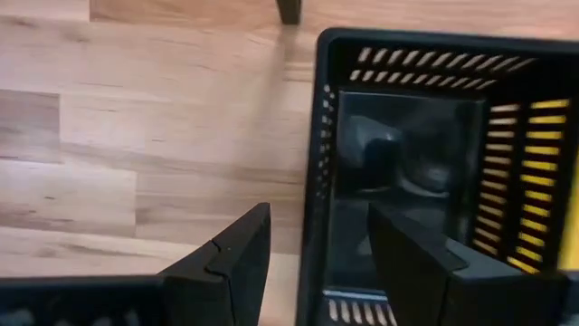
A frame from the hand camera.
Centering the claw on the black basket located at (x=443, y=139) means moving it 7.6 cm to the right and 1.0 cm up.
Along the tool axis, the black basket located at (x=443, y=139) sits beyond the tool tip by 7.1 cm.
